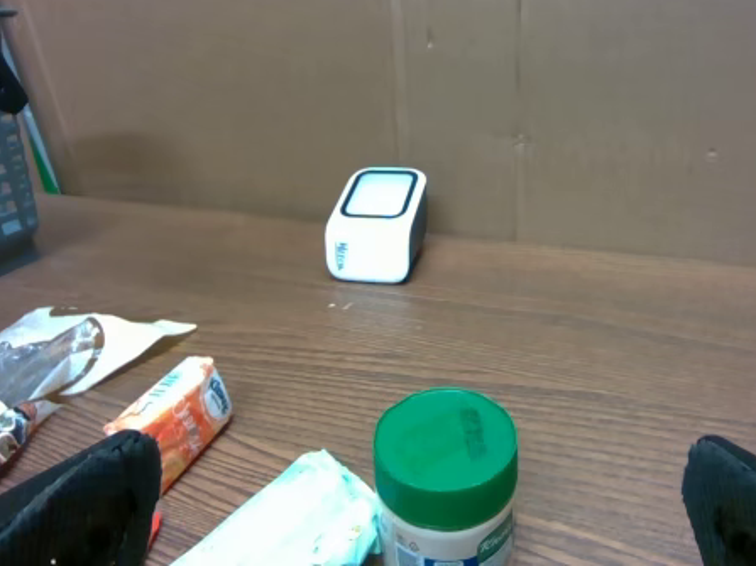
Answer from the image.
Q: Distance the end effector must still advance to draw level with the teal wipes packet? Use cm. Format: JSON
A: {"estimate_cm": 11.7}
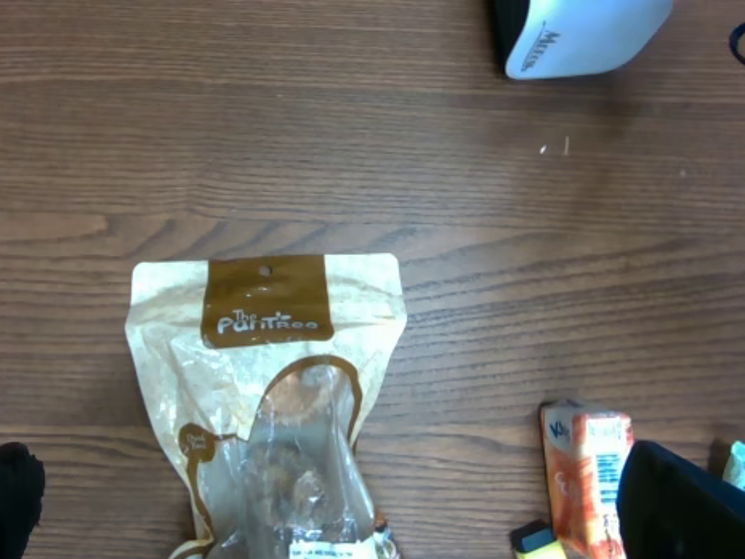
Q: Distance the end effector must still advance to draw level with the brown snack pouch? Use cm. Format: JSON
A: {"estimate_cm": 16.5}
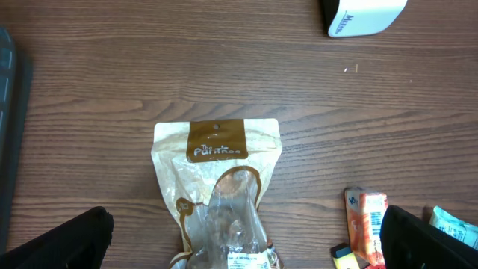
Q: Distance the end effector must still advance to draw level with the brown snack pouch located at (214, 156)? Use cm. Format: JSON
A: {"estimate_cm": 16.5}
